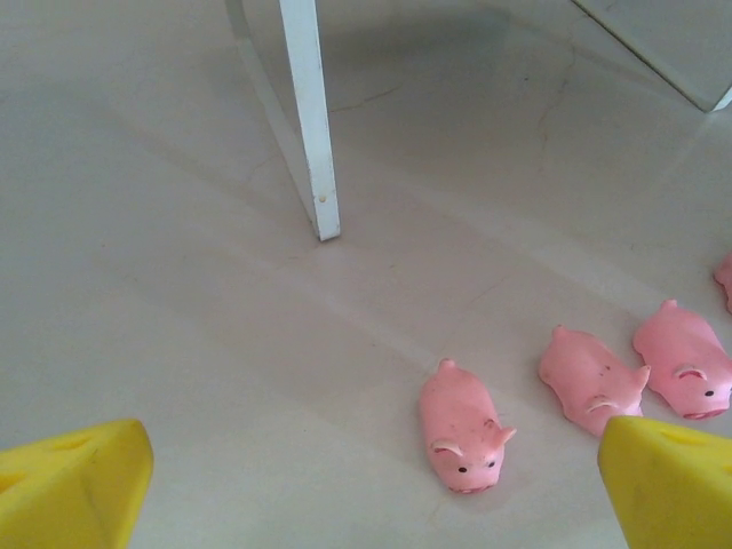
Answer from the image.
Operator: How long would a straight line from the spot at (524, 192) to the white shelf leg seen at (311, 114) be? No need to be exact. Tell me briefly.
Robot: Around 15 centimeters, point to point.
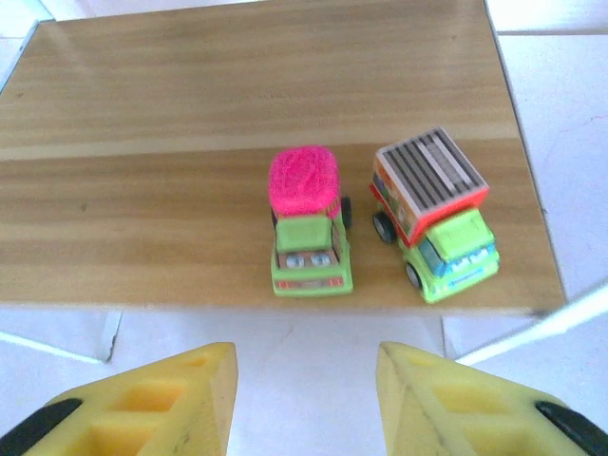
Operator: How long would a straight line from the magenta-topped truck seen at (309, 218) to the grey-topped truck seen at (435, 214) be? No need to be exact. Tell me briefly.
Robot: Around 4 centimeters, point to point.
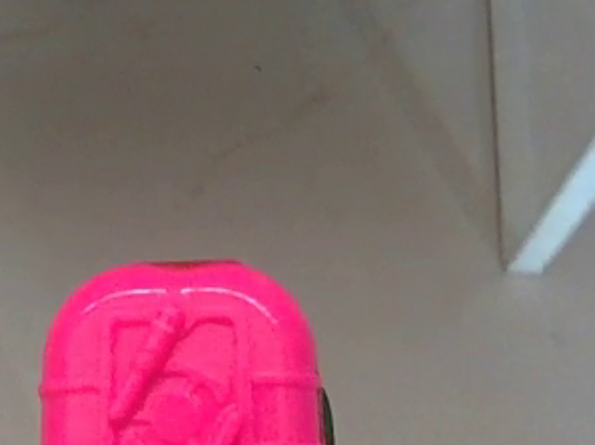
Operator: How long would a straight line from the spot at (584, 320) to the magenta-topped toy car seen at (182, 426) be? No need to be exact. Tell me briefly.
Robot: Around 25 centimeters, point to point.
